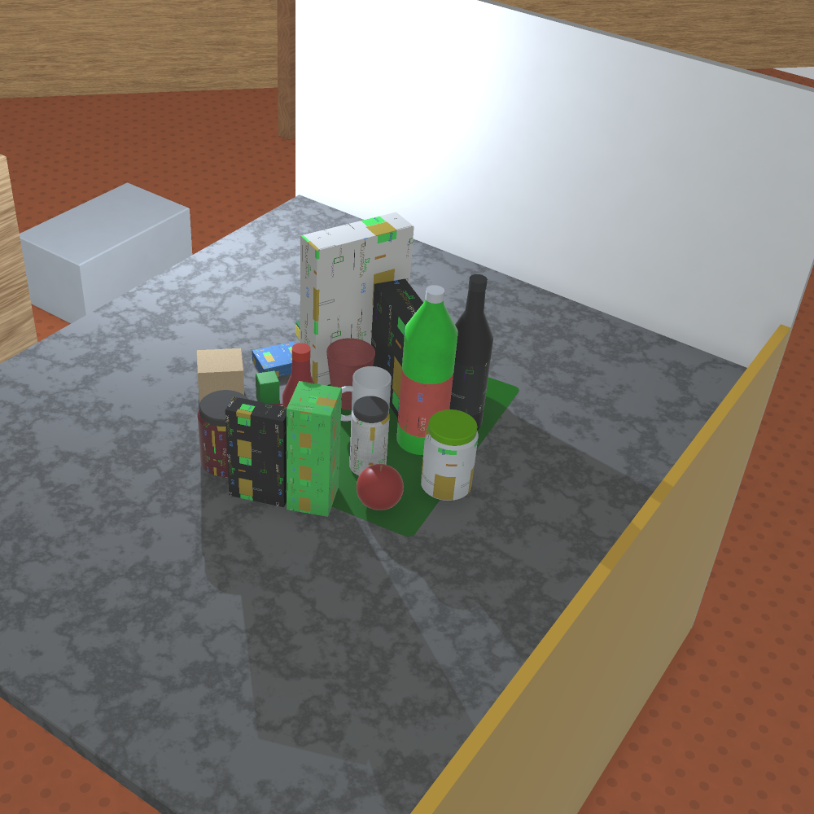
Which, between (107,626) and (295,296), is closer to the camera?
(107,626)

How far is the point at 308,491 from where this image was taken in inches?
69.56

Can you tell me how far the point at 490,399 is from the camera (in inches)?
81.59

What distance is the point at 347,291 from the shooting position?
1.969m

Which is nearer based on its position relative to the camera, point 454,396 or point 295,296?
point 454,396

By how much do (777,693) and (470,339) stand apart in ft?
4.091

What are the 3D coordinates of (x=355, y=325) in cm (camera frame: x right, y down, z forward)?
(-9.5, -15.0, 202.7)

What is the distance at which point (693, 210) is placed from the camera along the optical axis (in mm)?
2108

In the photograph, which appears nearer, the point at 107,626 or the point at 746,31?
the point at 107,626

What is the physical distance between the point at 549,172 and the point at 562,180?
32 mm

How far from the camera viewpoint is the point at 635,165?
6.994 ft

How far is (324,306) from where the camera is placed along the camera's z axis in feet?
6.429

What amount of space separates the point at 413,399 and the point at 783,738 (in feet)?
4.045

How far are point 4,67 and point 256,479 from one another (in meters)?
3.666

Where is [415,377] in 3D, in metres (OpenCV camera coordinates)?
(0.014, -0.049, 1.835)

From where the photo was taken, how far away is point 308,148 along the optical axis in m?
2.583

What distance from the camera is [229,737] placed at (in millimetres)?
1454
